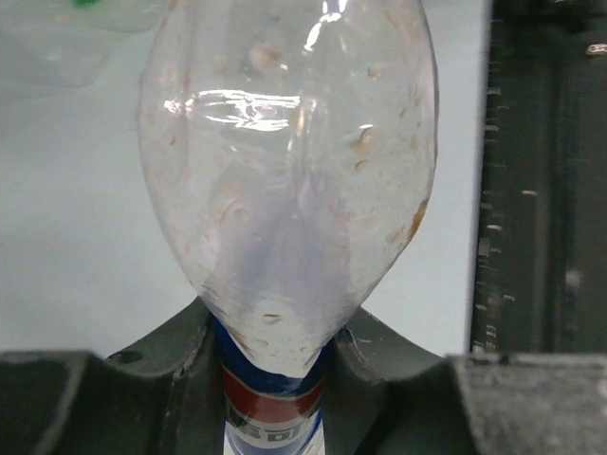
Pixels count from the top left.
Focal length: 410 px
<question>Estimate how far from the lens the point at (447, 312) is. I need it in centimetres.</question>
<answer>In this image, the depth of the point at (447, 312) is roughly 32.1 centimetres.</answer>
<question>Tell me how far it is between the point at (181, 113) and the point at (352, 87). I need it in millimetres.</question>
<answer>Going straight from the point at (181, 113) to the point at (352, 87) covers 27 millimetres.</answer>
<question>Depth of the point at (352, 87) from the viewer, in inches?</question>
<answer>Measured from the camera, the point at (352, 87) is 2.5 inches away.</answer>
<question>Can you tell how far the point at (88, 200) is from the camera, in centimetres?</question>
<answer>In this image, the depth of the point at (88, 200) is roughly 39.4 centimetres.</answer>
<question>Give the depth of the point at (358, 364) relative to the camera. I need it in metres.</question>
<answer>The camera is separated from the point at (358, 364) by 0.067 metres.</answer>
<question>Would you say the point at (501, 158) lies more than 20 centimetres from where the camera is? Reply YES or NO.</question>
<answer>YES</answer>
